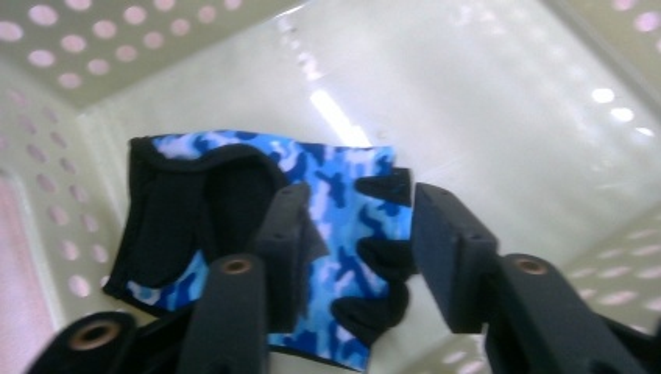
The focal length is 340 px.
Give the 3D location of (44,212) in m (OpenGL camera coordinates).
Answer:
(-0.108, -0.010, -0.127)

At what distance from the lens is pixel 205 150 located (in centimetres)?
13.2

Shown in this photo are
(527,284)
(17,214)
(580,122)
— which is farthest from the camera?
(580,122)

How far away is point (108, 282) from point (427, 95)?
0.168 metres

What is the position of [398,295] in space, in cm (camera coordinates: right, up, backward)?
(2.6, -4.1, -12.9)

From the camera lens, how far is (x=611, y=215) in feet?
0.511

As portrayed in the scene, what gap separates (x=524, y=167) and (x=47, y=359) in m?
0.182

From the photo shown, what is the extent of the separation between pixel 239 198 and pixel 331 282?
0.162ft

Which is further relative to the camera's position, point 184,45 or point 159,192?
point 184,45

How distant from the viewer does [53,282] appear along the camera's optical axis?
0.116m

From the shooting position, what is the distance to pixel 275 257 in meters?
0.073

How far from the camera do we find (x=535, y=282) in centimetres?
6.2

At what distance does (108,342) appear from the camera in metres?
0.053

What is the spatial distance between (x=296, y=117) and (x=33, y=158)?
0.376 feet

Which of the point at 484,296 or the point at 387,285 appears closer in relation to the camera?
the point at 484,296

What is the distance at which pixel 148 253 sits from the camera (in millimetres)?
125

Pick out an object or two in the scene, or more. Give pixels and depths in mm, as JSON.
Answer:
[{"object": "blue camouflage glove", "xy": [236, 204], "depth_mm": 132}, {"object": "pale perforated basket", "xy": [69, 86], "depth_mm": 170}]

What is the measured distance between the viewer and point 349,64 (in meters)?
0.186
